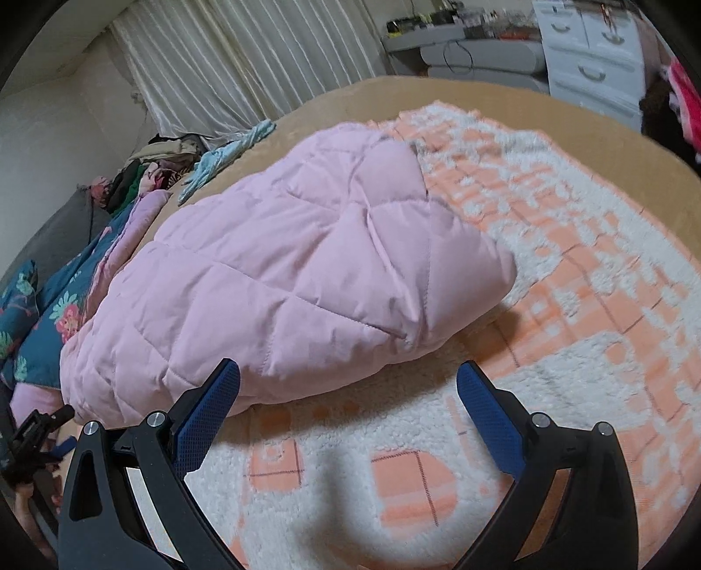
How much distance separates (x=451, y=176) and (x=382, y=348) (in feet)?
0.760

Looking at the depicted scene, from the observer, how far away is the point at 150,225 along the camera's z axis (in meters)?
1.006

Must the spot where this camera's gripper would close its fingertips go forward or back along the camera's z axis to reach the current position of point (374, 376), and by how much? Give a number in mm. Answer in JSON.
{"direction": "forward", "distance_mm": 42}

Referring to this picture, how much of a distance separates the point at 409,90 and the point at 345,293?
32.24 inches

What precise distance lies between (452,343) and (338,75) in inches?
106.47

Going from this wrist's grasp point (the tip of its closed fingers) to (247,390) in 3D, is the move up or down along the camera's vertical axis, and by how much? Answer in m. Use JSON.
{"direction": "down", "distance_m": 0.022}

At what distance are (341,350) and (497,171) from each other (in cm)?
26.3

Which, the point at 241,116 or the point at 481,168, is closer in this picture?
the point at 481,168

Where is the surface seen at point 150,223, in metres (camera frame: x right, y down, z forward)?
(-0.947, -0.308, 1.001)

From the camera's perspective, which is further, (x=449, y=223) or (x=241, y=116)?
(x=241, y=116)

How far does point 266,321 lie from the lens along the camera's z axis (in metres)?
0.133

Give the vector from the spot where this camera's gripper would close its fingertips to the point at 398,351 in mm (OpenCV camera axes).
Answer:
(24, -5, 1)

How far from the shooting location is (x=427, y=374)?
15.7cm

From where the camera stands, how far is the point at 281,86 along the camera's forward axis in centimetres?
191.1

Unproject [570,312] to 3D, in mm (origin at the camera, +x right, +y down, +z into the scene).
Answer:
(141, 16, 127)

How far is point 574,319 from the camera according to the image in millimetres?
124

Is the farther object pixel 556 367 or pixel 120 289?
pixel 120 289

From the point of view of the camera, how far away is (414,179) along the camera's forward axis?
0.140 metres

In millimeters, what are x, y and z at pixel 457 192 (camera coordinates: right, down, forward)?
(111, -98, 248)

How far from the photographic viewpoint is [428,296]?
0.121 m

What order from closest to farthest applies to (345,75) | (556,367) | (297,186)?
(556,367)
(297,186)
(345,75)

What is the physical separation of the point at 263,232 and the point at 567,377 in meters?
0.207

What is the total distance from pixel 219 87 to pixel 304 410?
2722 millimetres

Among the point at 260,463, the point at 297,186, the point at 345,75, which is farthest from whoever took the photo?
the point at 345,75

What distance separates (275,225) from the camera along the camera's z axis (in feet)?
0.555

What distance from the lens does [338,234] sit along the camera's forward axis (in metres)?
0.150

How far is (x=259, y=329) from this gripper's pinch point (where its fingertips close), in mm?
50
